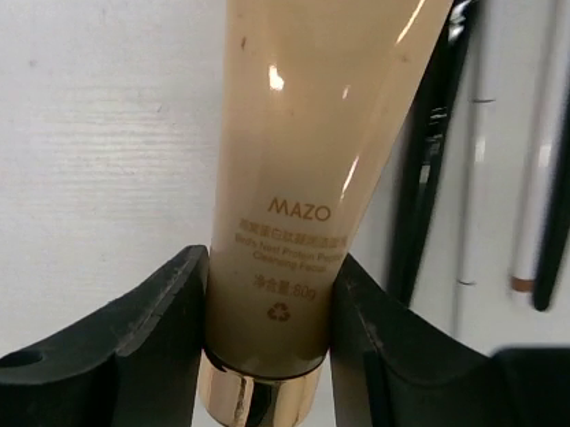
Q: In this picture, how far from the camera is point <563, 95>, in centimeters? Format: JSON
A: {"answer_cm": 18.6}
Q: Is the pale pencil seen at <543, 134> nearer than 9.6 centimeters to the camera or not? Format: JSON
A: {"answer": false}
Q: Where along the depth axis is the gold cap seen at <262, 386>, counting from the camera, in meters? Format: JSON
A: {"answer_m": 0.126}
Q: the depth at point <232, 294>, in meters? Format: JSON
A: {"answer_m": 0.120}
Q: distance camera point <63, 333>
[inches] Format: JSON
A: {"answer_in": 3.4}
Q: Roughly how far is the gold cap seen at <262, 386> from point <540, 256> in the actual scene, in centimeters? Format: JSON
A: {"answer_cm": 13.9}
